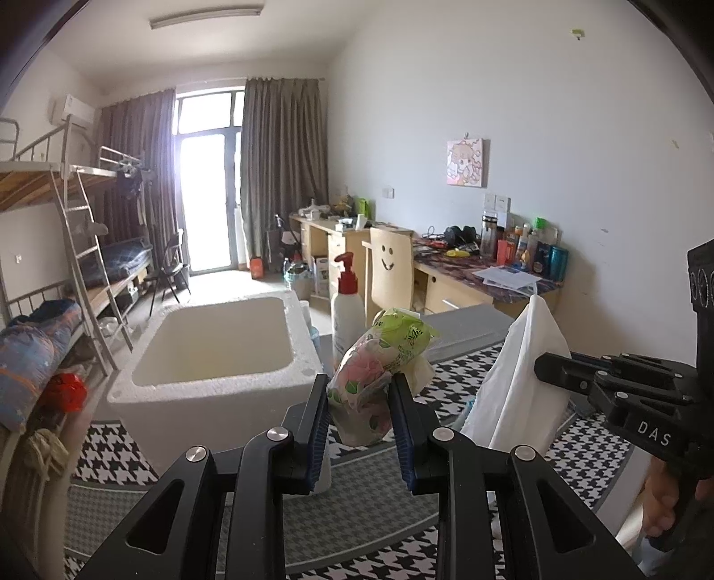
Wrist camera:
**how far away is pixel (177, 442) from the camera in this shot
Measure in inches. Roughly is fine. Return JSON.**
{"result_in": 6}

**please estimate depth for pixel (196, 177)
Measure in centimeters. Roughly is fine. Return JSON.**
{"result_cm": 302}

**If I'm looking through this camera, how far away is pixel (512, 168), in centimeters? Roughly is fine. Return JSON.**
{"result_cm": 116}

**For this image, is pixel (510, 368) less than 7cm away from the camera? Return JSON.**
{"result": false}

